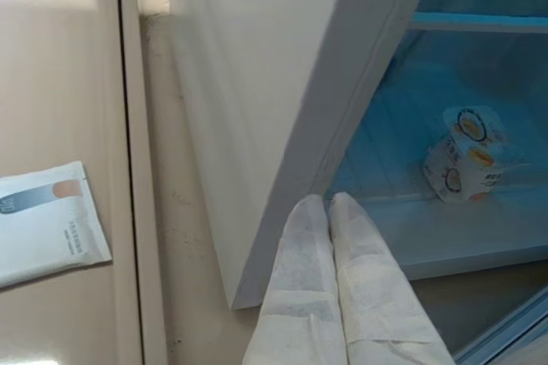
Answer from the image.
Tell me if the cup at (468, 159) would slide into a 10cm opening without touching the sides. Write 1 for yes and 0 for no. 1
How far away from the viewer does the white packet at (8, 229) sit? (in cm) 38.7cm, roughly.
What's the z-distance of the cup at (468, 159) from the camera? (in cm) I'd estimate 38.7cm.
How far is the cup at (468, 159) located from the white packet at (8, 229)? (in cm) Estimated: 36.2cm.
